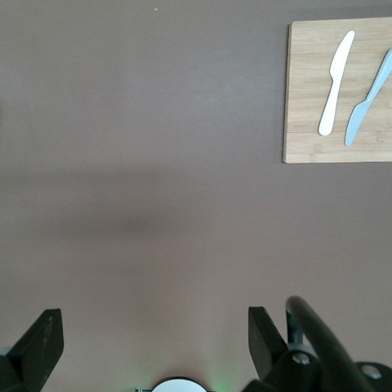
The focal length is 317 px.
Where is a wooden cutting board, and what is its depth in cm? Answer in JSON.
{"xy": [313, 122], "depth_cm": 55.9}
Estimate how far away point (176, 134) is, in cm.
58.5
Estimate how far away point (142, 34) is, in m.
0.55
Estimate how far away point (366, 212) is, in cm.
60.5
